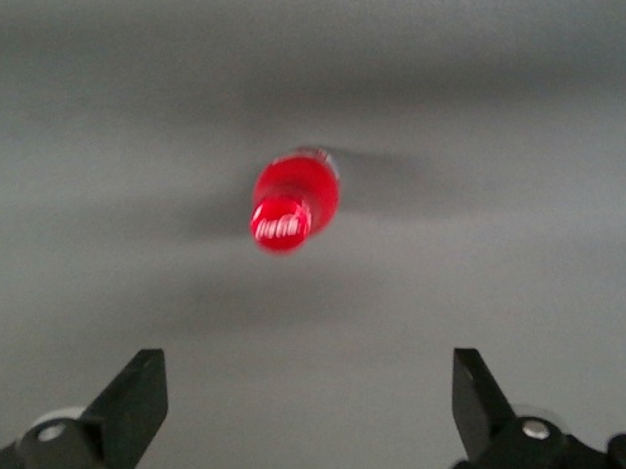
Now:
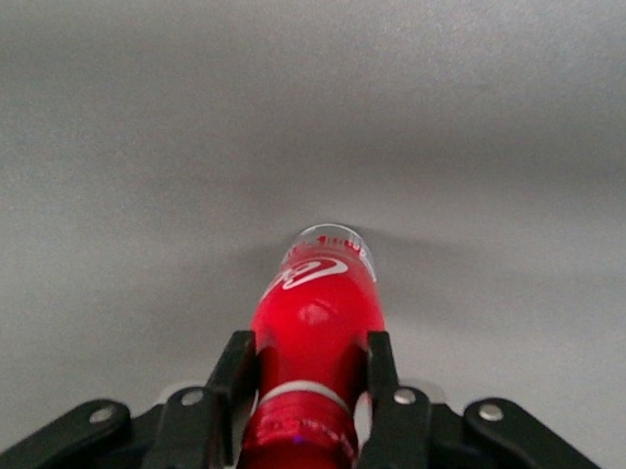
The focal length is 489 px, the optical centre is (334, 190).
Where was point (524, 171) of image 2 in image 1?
[441, 98]
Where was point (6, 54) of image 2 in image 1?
[60, 33]
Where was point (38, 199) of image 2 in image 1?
[89, 137]
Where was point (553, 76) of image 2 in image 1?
[458, 26]
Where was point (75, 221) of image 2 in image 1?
[116, 152]
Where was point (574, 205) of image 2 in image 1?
[480, 122]
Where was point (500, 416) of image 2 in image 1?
on the gripper
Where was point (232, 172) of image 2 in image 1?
[227, 110]
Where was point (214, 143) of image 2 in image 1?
[213, 89]
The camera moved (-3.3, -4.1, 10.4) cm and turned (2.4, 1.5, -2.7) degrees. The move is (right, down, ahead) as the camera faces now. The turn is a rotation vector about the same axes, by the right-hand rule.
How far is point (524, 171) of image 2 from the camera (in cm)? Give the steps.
Same point in image 1: (441, 98)
Lens distortion: small
Corrected for the turn = (441, 98) rotated by (-2.4, -1.5, 2.7) degrees = (431, 124)
Disparity in x = 431 − 524 = -93 px
Pixels from centre = 431 − 334 = 97 px
Depth = (focal length × move right − pixels from centre × move ahead) / disparity = (489 × (-3.3) − 97 × 10.4) / (-93) = (-1613.7 − 1008.8) / (-93) = -2622.5 / (-93) = 28.2 cm
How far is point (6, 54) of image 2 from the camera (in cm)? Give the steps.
Same point in image 1: (60, 33)
Lens distortion: small
Corrected for the turn = (60, 33) rotated by (-2.4, -1.5, 2.7) degrees = (54, 40)
Disparity in x = 54 − 6 = 48 px
Pixels from centre = 54 − 334 = -280 px
Depth = (focal length × move right − pixels from centre × move ahead) / disparity = (489 × (-3.3) − (-280) × 10.4) / 48 = (-1613.7 − (-2912)) / 48 = 1298.3 / 48 = 27.0 cm
